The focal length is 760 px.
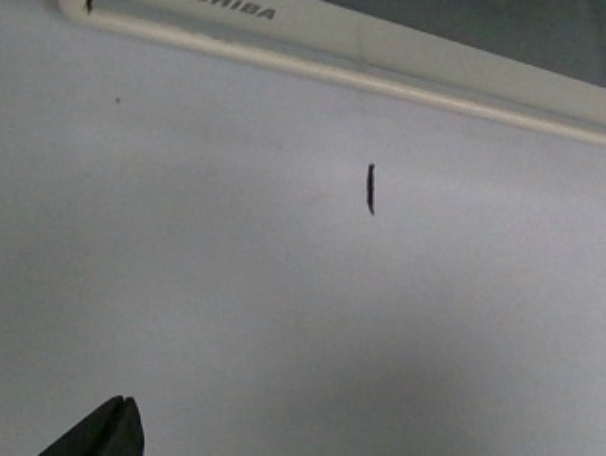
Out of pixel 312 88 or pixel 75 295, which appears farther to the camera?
pixel 312 88

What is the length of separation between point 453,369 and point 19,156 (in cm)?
18.5

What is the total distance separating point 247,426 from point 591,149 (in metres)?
0.255

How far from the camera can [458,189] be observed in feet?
1.127

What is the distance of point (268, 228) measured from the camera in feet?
0.934

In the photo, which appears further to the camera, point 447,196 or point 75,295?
point 447,196

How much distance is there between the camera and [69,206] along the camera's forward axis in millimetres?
249

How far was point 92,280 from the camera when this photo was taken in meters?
0.246

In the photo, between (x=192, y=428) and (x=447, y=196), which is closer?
(x=192, y=428)

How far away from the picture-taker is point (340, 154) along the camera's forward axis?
31.2 cm

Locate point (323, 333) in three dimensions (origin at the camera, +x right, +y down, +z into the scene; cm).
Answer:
(0.8, 4.0, 28.5)

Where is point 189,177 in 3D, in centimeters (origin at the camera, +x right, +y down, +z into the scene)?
(-4.0, -1.8, 27.4)

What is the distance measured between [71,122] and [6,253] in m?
0.049

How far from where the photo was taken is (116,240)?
25.4cm

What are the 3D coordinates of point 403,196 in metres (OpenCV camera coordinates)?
(0.044, -0.013, 0.325)

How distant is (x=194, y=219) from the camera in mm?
270

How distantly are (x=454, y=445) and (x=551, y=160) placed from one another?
16.3 centimetres

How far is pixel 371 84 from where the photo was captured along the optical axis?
294 mm

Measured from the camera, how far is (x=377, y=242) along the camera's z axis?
0.310m

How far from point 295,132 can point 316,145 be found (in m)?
0.010

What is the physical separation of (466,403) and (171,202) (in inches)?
5.79
